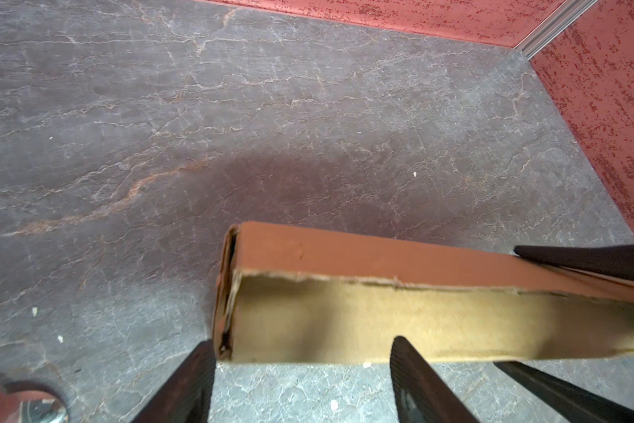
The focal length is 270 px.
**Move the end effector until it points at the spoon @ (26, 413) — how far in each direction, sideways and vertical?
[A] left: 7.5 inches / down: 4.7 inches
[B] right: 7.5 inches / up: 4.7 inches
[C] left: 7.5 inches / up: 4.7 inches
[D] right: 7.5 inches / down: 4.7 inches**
[A]

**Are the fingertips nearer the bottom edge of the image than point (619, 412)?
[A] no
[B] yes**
[A]

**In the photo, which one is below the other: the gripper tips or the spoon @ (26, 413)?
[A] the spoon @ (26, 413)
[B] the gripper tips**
[A]

